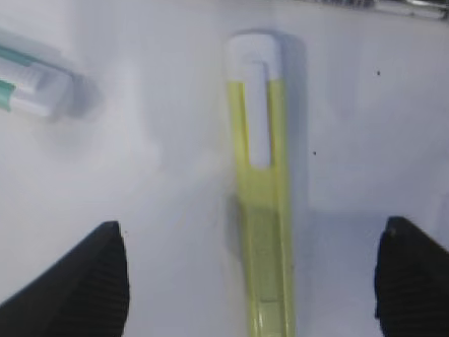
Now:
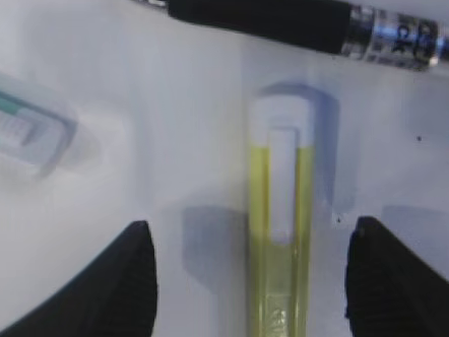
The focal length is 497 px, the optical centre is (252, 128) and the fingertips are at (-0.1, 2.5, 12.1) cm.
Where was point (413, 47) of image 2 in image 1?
out of view
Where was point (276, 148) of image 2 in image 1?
[249, 81]
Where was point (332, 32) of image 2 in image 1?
out of view
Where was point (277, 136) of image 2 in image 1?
[249, 69]
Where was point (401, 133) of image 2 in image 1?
[361, 68]
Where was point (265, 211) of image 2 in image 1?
[244, 139]
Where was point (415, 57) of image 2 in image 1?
out of view
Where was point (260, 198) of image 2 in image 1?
[239, 128]
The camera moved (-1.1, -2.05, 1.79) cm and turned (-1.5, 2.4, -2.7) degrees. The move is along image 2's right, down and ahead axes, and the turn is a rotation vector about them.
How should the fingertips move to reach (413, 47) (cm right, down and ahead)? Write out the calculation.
In image 1: out of view, so can't triangulate
Depth by eye ≈ 10.6 cm
Right of the camera = (x - centre x) * depth / focal length = (413 - 252) * 10.6 / 497 = 3.4 cm
Down from the camera = (y - centre y) * depth / focal length = (47 - 128) * 10.6 / 497 = -1.7 cm
From the fingertips = (right, down, depth) - fingertips = (3.4, -1.7, 10.6) - (-0.1, 2.5, 12.1) = (3.5, -4.2, -1.5) cm
Is that point where the fingertips would close? no
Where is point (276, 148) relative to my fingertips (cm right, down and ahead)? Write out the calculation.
In image 1: (249, 81)
Lens distortion: small
Without the rotation = (249, 81) rotated by (1.5, -2.4, 2.7) degrees = (231, 67)
Shift in y = 67 - 148 = -81 px
Pixels from centre = 67 - 128 = -61 px
Depth = (focal length * move down - pixels from centre * move ahead) / shift = (497 * (-2.05) - (-61) * 1.79) / (-81) = (-1018.85 - (-109.19)) / (-81) = -909.66 / (-81) = 11.2 cm
Right of the camera = (x - centre x) * depth / focal length = (276 - 252) * 11.2 / 497 = 0.5 cm
Down from the camera = (y - centre y) * depth / focal length = (148 - 128) * 11.2 / 497 = 0.5 cm
From the fingertips = (right, down, depth) - fingertips = (0.5, 0.5, 11.2) - (-0.1, 2.5, 12.1) = (0.6, -2.0, -0.9) cm
Is that point where the fingertips would close? no
